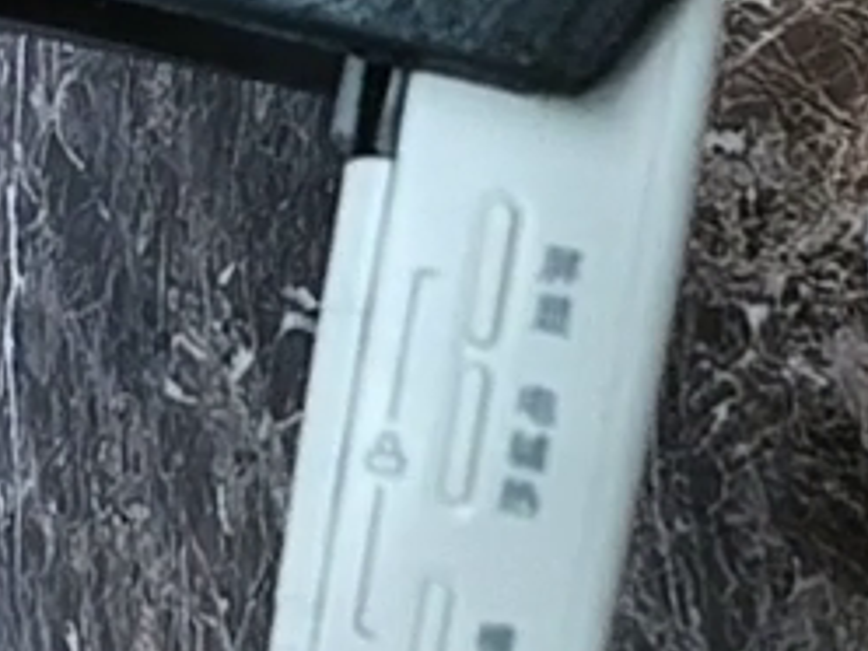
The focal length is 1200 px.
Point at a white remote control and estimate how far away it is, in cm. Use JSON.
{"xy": [505, 264], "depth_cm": 8.1}
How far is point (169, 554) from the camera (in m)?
0.398
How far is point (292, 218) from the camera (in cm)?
35.8
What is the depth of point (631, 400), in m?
0.081
